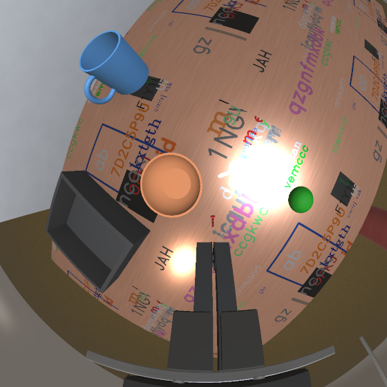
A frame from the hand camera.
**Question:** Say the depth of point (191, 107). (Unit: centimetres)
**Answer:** 25.4

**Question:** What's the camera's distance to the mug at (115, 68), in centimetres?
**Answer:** 18.5

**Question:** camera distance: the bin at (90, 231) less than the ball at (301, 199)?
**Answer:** no

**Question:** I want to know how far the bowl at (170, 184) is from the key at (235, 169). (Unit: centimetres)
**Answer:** 10.1

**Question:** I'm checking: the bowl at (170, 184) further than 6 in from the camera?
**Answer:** yes

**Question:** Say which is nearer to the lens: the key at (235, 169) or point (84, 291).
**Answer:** key at (235, 169)

